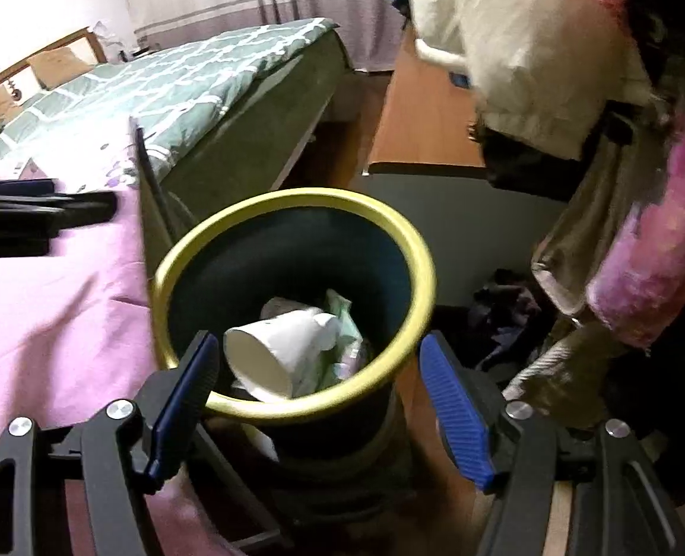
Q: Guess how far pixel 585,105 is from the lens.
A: Approx. 19.1 cm.
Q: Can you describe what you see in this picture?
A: My gripper is open in front of a dark, round container with some crumpled items in it, in a bedroom with a bed on the left and clothes hanging on the right.
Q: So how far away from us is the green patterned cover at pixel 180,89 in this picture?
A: Approx. 111.2 cm.
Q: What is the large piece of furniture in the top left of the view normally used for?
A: Sleeping or resting
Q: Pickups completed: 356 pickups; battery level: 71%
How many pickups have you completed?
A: 356 pickups
